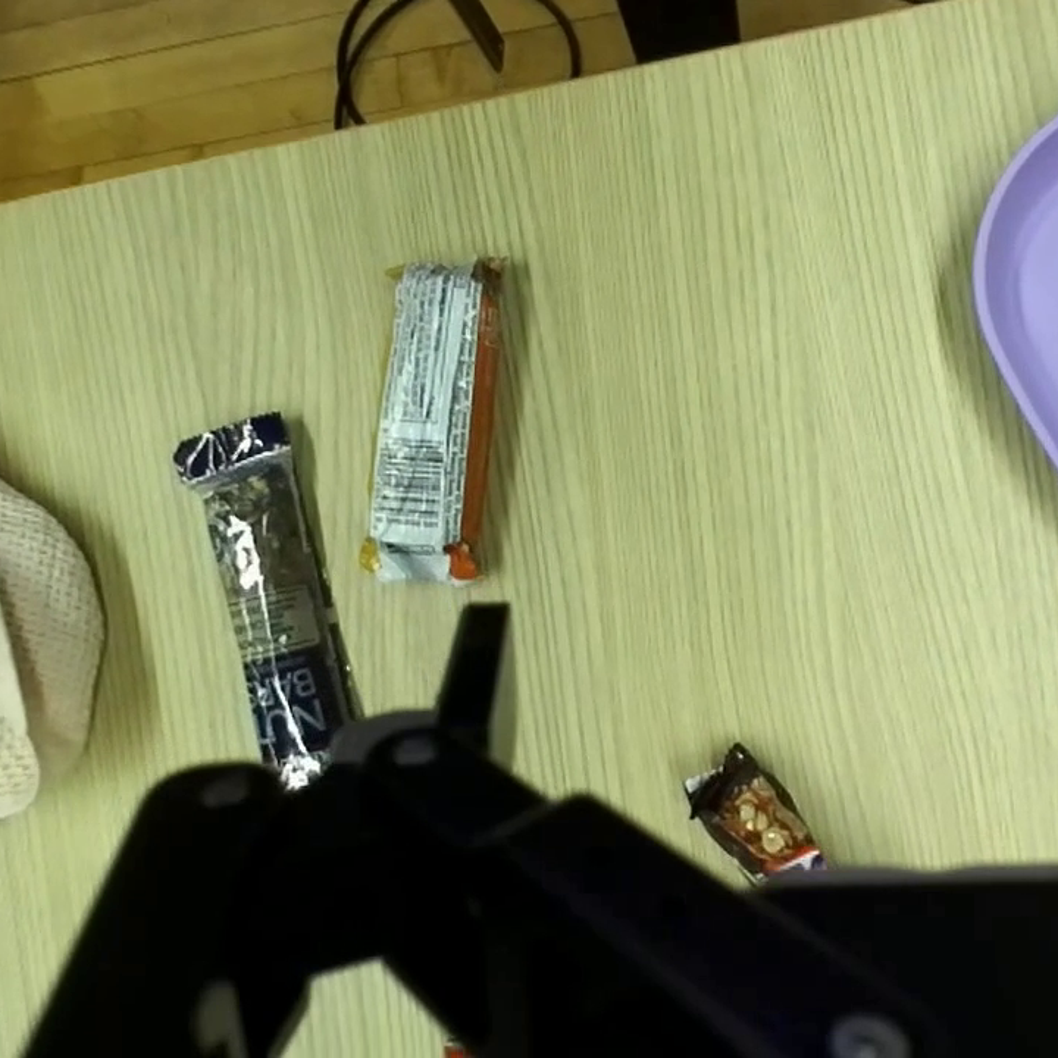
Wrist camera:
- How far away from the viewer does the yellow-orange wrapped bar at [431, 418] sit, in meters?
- 0.390 meters
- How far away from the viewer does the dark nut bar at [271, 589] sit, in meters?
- 0.407 meters
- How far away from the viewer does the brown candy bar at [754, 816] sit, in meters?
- 0.381 meters
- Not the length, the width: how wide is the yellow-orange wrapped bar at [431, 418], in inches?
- 1.6 inches
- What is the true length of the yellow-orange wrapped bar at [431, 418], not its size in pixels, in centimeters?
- 11.7 centimeters
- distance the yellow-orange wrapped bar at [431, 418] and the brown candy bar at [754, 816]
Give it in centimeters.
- 18.3 centimeters
